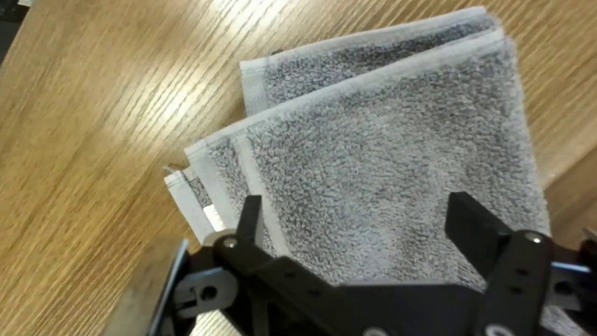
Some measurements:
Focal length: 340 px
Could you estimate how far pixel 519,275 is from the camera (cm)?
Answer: 9.0 cm
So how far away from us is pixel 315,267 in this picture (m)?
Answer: 0.203 m
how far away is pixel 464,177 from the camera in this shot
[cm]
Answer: 17.9 cm
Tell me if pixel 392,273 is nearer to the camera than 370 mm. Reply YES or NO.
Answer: YES
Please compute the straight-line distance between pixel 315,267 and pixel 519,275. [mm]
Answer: 126 mm
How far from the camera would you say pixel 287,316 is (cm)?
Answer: 8.2 cm
